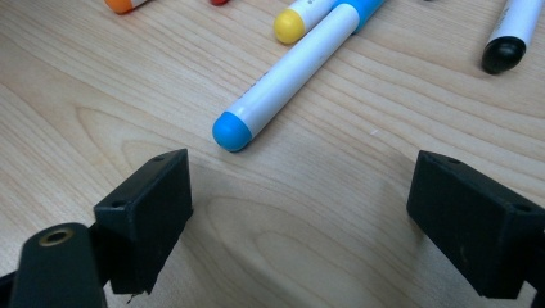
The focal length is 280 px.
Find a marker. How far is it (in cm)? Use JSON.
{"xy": [241, 122], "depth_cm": 10.4}
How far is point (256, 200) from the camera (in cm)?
10.3
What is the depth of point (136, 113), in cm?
12.2
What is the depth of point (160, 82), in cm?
13.0
